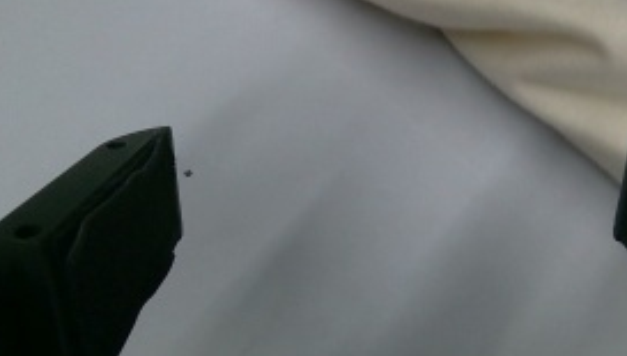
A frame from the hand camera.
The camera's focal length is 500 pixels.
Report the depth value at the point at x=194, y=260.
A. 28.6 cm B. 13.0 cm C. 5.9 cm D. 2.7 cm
B. 13.0 cm
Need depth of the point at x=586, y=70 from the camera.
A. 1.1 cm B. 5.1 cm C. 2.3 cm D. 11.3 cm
D. 11.3 cm
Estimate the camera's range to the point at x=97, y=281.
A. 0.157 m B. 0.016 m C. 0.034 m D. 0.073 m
D. 0.073 m
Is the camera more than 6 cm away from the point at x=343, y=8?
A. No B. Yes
B. Yes
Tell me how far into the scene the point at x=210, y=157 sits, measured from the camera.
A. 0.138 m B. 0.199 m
A. 0.138 m
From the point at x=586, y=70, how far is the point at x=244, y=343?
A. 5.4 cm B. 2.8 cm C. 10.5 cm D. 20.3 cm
C. 10.5 cm
